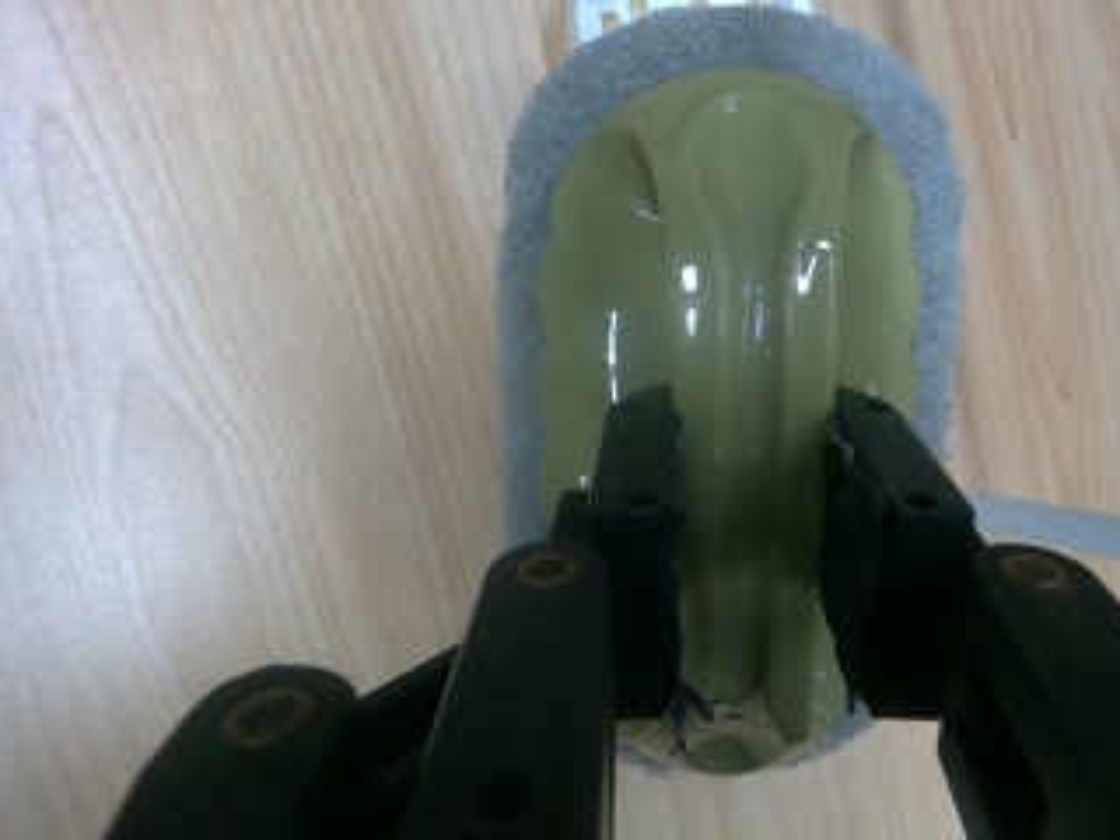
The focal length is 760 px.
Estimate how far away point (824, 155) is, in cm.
9.7
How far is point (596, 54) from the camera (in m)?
0.112
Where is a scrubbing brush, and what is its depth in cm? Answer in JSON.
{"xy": [729, 267], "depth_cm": 9.4}
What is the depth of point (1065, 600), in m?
0.067
